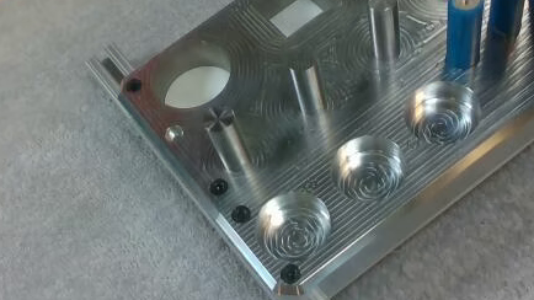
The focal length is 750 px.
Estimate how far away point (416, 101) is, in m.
0.418
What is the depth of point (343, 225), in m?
0.395
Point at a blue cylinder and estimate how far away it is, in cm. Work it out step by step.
Pixel: (468, 3)
Endpoints: (448, 27), (481, 29)
Size in pixels = sqrt((481 - 448)^2 + (29 - 27)^2) = 33 px
Real size: about 1.7 cm
Distance = focal length * real size / size in pixels = 750 * 1.7 / 33 = 38.6 cm
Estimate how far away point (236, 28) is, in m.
0.467
